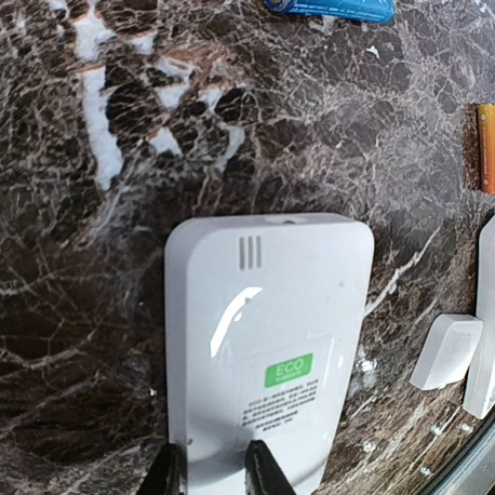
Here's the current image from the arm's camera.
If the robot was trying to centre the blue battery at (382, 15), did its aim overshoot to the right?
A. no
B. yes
A. no
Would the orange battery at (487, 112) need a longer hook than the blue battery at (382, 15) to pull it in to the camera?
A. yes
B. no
A. yes
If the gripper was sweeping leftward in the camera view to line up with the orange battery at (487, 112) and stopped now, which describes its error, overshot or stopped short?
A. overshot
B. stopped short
A. overshot
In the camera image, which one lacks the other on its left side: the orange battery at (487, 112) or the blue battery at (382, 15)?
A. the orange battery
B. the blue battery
B. the blue battery
